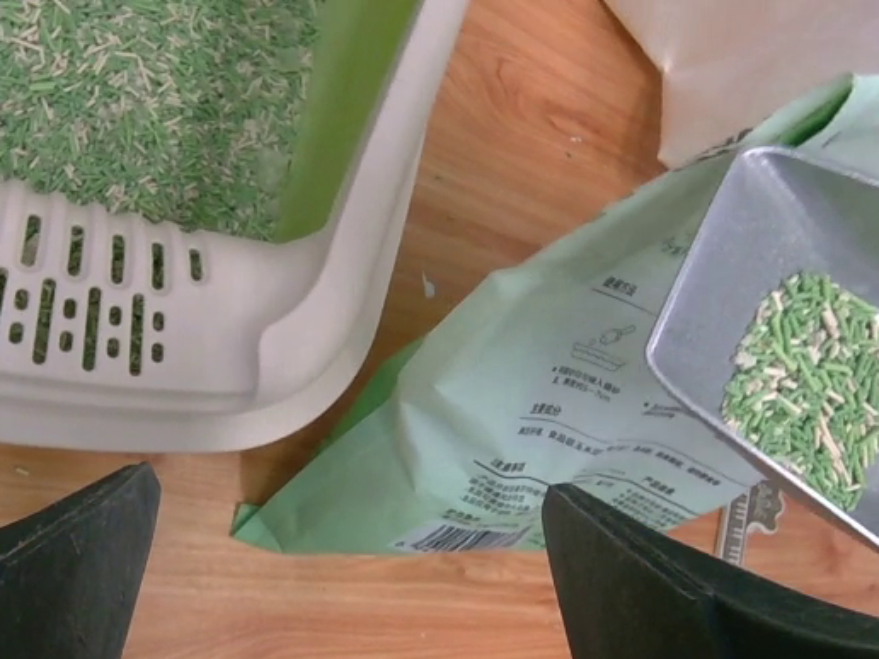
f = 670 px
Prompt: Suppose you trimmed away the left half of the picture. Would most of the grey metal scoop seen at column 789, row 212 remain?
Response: Yes

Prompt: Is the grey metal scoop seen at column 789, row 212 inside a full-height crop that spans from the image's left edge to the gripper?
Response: No

